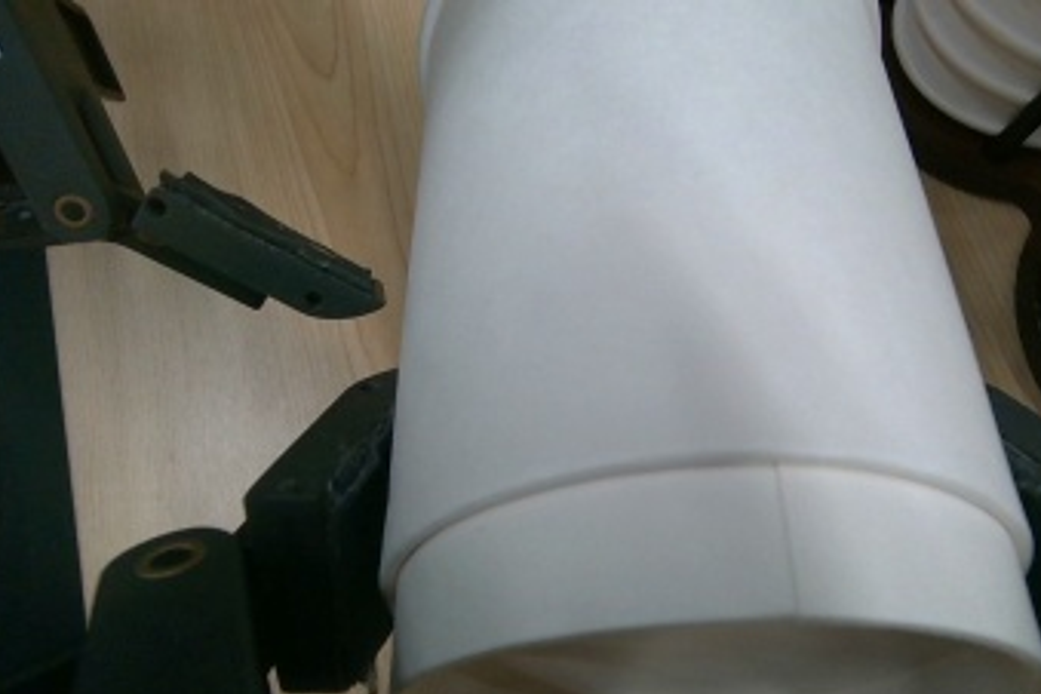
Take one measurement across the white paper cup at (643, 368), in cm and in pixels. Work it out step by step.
True span ~ 5.9 cm
Edge pixels: (400, 368), (978, 368)
Apparent span = 978 - 400 = 578 px
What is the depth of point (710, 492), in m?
0.051
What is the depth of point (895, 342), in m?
0.060
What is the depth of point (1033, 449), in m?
0.072
